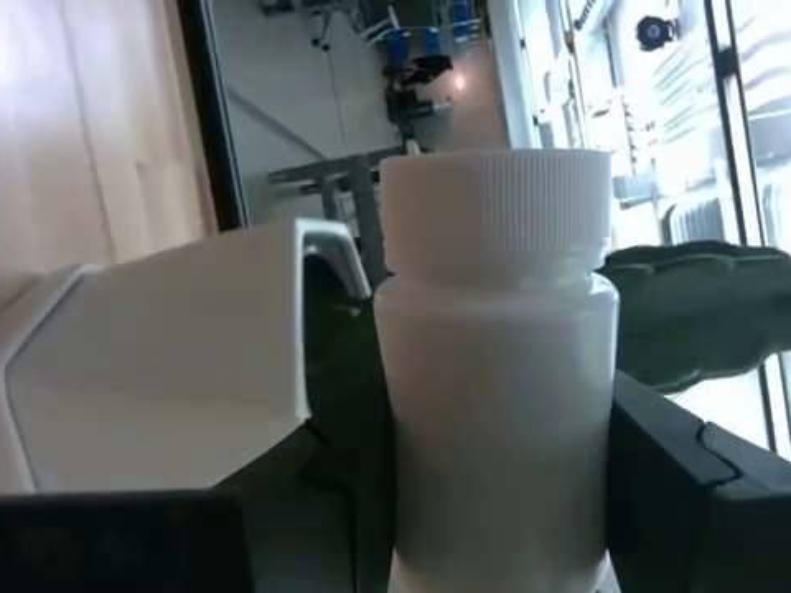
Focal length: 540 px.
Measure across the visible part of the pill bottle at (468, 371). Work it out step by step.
Actual span ≈ 3.4 cm
Edges: (386, 371), (613, 371)
Apparent span = 613 - 386 = 227 px
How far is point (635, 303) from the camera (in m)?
0.218
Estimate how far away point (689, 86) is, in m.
3.499
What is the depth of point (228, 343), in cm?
18.2
